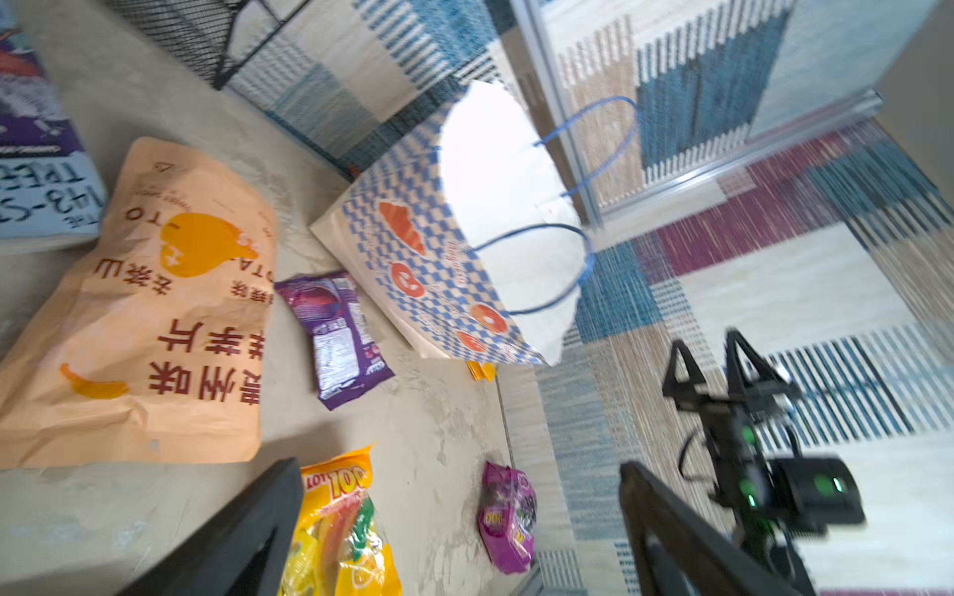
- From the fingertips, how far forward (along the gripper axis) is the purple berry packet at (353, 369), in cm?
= 28.7
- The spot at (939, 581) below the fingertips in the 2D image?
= yes
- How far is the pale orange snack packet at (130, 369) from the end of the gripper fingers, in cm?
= 28.1
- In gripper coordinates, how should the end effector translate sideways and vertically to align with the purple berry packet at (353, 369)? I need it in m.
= left by 0.133; down by 0.197
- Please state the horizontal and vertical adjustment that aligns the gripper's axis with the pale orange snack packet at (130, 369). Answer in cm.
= left by 23.6; down by 7.1
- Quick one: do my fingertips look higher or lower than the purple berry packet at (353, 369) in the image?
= lower
